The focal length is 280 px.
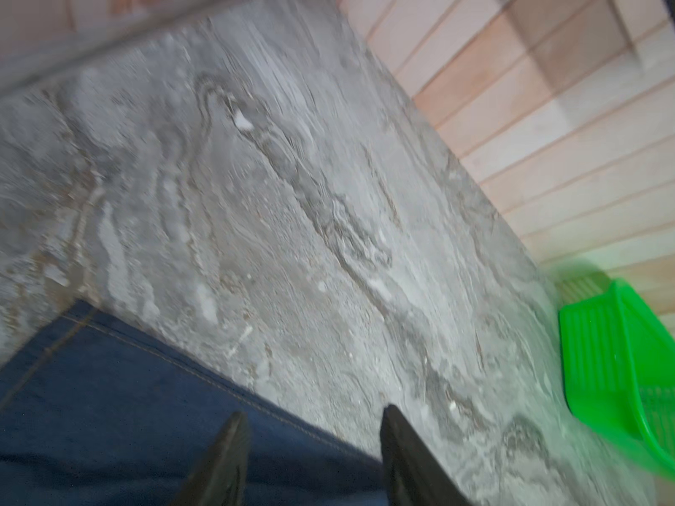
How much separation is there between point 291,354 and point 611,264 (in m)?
0.661

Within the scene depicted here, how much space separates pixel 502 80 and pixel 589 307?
1.301 ft

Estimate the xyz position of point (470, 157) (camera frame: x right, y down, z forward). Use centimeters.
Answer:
(24.1, -16.3, 55.3)

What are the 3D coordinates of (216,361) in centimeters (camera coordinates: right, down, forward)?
(-9.5, 7.9, 21.2)

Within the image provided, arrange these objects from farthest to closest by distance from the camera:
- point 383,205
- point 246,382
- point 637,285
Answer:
point 637,285, point 383,205, point 246,382

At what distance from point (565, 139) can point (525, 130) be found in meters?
0.057

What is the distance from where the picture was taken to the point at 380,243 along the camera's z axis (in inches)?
14.05

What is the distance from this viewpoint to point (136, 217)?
20.8 centimetres

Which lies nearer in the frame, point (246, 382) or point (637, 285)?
point (246, 382)

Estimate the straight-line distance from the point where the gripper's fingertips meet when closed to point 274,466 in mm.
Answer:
166

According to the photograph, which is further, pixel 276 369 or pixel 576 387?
pixel 576 387

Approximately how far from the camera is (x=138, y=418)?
0.174 m

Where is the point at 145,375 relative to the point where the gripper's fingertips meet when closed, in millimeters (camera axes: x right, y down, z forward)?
(-124, 25, 91)

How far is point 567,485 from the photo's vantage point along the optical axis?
444 mm

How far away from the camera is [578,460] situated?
0.483 meters

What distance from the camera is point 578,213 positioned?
0.551 metres

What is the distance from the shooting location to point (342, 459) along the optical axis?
0.818 ft

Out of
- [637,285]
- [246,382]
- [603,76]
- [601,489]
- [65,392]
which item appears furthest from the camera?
[637,285]

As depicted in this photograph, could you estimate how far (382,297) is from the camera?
0.332 metres

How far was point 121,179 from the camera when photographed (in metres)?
0.209

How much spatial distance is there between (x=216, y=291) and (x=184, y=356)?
0.051 m

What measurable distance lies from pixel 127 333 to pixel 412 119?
47.7 cm

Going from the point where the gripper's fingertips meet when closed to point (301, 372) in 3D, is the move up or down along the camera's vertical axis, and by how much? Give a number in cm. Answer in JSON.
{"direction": "down", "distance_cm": 4.7}

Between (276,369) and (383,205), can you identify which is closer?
(276,369)

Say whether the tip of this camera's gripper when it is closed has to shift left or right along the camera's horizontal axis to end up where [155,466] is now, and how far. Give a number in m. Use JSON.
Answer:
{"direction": "left", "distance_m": 0.111}

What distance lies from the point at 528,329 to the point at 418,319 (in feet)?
0.898

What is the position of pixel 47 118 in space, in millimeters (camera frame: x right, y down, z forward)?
(-213, -93, 193)
